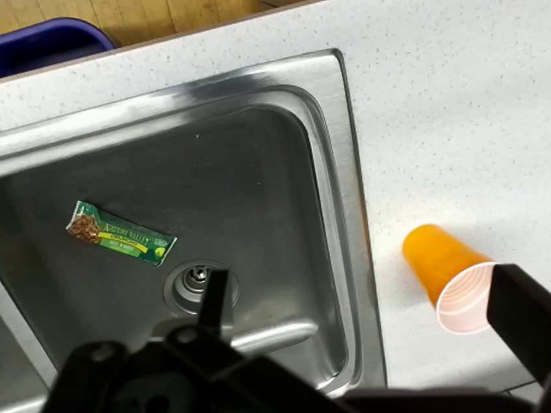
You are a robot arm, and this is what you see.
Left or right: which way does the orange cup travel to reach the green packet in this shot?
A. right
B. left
B. left
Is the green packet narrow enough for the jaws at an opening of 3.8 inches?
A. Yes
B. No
A. Yes
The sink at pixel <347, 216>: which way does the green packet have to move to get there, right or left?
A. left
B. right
B. right
